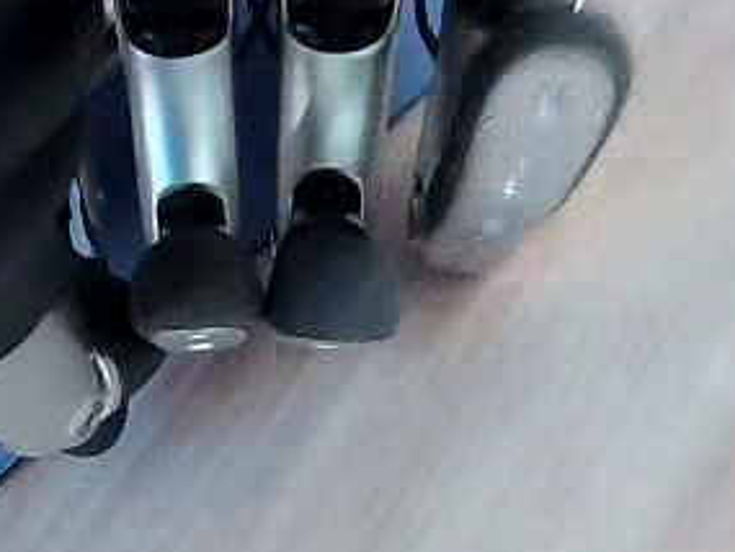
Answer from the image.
Nearer to camera: the surface at x=220, y=168, or the surface at x=52, y=303?
Should be the surface at x=52, y=303.

Compare the depth of the surface at x=607, y=148 and the surface at x=217, y=171; which is closer to the camera?
That would be the surface at x=217, y=171.

Is the surface at x=359, y=21 out past 30cm from the camera?
no

Now find how far the surface at x=607, y=148 is from the surface at x=297, y=9.
They're about 5.5cm apart.

I want to know how far the surface at x=297, y=9 is from the camera.
Its depth is about 12.0cm.

Is the surface at x=117, y=362 more distant from the camera than 28cm?
no

how far is the surface at x=359, y=21 from the surface at x=52, y=303 in real life
Just about 5.6cm.

Find the real distance, not the image one, between the surface at x=217, y=171 and the surface at x=117, y=362.
Around 3.1cm, point to point.

